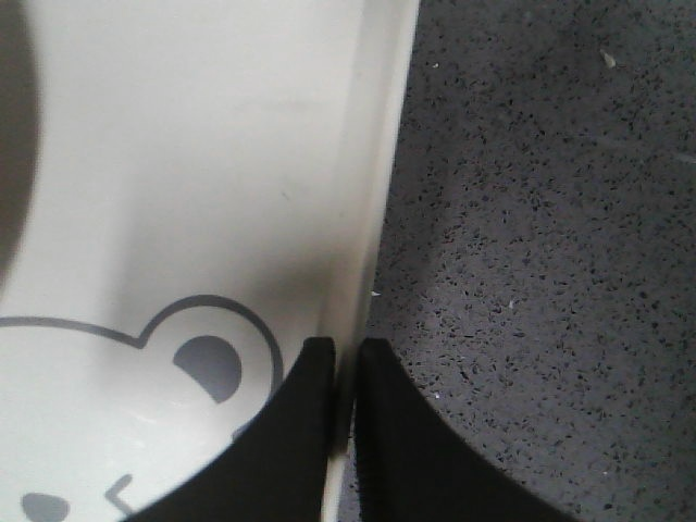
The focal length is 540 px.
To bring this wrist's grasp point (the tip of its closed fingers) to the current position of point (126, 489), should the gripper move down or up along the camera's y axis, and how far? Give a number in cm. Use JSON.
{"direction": "down", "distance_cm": 3.5}

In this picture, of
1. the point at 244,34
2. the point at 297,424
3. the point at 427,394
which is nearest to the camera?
the point at 297,424

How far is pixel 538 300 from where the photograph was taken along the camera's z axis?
0.795ft

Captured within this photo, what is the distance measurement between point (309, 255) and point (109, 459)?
0.245ft

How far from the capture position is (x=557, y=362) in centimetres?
24.0

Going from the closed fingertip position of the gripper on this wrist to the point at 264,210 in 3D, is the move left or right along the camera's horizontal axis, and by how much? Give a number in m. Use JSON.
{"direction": "left", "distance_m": 0.023}

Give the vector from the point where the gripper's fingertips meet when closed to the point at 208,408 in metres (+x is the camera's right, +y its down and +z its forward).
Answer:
(-0.037, 0.013, 0.023)

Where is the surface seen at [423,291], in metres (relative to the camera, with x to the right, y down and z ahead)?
(0.034, 0.021, 0.244)

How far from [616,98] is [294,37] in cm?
17.7

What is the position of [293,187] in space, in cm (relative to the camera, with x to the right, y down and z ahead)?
(-1.5, -1.6, 14.7)

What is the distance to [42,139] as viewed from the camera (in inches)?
5.87

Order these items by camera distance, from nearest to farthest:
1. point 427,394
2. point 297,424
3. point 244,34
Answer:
point 297,424, point 244,34, point 427,394

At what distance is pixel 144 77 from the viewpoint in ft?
0.470

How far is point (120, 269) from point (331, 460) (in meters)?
0.088

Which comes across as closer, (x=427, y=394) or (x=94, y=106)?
(x=94, y=106)

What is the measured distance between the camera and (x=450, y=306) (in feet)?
0.798

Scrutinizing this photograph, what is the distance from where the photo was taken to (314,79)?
0.460 feet

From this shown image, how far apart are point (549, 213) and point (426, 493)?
0.670 ft

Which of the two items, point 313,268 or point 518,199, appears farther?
point 518,199

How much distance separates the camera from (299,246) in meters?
0.150

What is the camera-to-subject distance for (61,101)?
0.147 meters

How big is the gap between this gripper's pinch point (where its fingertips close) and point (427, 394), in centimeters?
13.0

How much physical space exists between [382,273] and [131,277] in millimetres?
118

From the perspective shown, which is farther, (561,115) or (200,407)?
(561,115)

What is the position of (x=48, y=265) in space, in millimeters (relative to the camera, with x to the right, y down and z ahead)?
(-82, 6, 148)

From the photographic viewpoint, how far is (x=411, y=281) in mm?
245

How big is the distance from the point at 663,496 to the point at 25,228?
0.263 m
